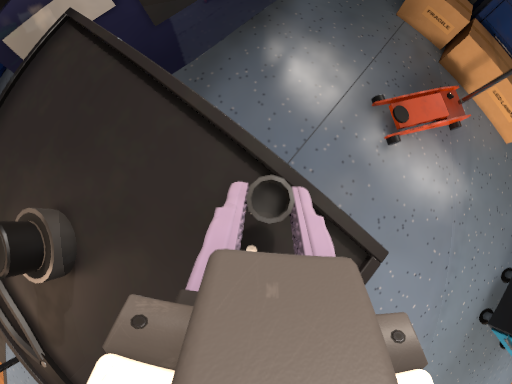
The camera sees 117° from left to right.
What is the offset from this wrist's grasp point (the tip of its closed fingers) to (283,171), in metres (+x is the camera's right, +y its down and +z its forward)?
(0.013, -0.019, 0.029)

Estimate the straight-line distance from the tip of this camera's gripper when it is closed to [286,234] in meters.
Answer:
0.048

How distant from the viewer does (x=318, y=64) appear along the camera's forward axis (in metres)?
1.256

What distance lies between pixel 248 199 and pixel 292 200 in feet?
0.082

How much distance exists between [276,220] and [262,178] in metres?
0.025

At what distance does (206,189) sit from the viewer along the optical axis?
0.669 ft

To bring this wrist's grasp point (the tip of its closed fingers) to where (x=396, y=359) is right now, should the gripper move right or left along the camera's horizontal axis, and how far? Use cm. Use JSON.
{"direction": "right", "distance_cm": 2.6}

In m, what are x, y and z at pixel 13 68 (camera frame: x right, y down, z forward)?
(-0.761, -0.387, 0.453)

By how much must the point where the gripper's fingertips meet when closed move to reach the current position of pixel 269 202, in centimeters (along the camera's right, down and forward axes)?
(0.0, 0.4, -1.2)

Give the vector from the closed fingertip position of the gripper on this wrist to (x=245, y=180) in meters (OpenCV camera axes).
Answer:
(-0.017, -0.012, 0.036)

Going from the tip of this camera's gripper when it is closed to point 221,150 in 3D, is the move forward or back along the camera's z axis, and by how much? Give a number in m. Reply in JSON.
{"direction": "forward", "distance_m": 0.038}

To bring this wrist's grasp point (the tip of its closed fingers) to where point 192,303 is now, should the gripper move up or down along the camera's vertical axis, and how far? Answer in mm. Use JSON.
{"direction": "down", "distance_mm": 31}

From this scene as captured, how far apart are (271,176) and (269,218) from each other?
28 millimetres

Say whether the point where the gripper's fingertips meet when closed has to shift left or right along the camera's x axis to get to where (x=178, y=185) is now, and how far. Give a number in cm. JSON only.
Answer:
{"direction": "left", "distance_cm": 7.4}

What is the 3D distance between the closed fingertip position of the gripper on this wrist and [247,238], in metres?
0.050

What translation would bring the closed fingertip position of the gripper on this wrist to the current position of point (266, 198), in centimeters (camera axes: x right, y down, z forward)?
(-0.2, 0.1, -1.2)

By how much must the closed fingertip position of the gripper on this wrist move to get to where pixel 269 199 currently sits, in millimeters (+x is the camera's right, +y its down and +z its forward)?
(0, 2, -12)

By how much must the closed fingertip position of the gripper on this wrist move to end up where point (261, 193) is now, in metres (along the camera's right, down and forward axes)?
(-0.005, -0.002, -0.012)

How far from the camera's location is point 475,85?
45.19 inches

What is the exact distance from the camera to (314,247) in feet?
0.341
